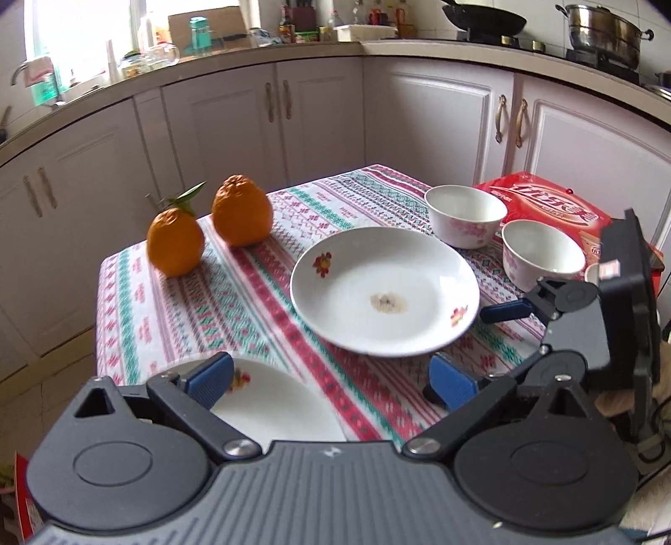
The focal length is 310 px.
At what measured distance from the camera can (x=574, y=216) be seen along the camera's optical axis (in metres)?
0.474

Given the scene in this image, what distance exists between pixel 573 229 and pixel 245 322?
0.563m

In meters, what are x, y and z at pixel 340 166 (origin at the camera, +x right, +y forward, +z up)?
(0.035, 1.243, 0.481)

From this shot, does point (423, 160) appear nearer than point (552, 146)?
No

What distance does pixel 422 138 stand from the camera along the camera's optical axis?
3.236ft

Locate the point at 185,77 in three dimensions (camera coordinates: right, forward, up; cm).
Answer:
(-42.7, 69.2, 59.6)

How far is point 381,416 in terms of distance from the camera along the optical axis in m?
0.223

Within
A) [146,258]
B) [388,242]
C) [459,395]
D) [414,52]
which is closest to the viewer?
[459,395]

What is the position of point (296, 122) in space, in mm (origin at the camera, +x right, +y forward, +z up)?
(-128, 1021, 578)

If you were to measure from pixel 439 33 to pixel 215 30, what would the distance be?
40.70 inches

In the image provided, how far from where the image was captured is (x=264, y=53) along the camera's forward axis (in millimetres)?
776

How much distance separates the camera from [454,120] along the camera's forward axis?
2.744 ft

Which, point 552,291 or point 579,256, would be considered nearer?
point 552,291

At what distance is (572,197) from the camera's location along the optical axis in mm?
537

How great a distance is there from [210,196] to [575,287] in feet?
3.422

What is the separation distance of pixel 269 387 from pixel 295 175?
1046mm

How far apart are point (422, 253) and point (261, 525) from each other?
33.5 centimetres

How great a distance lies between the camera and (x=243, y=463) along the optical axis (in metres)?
0.056

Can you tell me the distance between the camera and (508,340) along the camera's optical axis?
26.6 cm

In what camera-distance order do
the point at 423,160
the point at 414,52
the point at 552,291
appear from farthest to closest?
the point at 423,160
the point at 414,52
the point at 552,291

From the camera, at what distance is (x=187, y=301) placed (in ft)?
1.086

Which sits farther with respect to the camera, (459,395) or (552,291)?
(552,291)

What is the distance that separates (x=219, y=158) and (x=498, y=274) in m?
0.916
